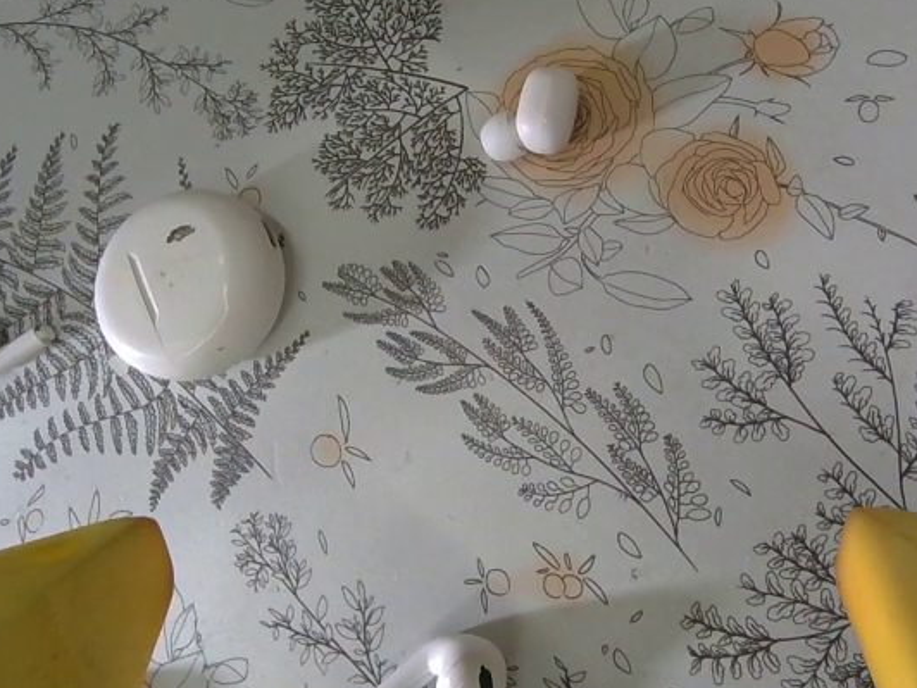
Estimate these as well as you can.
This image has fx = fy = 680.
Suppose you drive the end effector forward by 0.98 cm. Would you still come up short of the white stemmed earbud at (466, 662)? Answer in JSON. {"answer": true}
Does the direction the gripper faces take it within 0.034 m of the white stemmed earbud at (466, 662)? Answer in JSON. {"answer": false}
